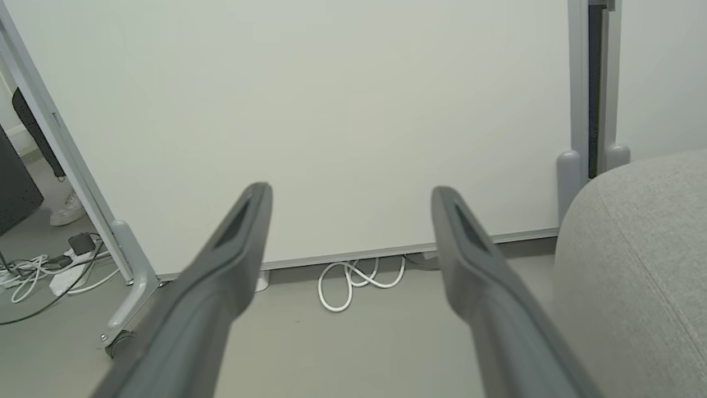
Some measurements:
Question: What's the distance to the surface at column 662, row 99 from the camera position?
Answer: 64.6 centimetres

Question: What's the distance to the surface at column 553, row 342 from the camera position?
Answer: 6.6 centimetres

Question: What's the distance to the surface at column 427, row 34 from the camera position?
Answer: 64.2 centimetres

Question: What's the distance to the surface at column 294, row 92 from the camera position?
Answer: 72.1 centimetres

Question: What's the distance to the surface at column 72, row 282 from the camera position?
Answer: 120.0 centimetres

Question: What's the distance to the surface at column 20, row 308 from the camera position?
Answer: 117.0 centimetres

